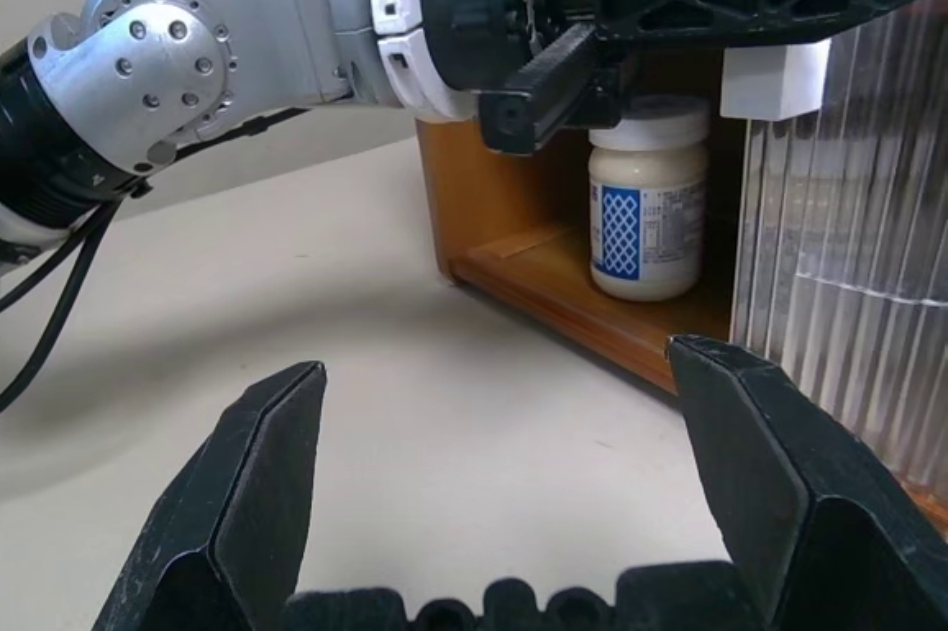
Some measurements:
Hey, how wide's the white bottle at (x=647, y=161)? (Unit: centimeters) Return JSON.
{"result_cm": 4.8}
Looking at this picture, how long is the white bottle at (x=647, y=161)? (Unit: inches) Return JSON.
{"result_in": 3.5}
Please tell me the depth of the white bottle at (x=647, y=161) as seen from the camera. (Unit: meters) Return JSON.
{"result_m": 0.268}
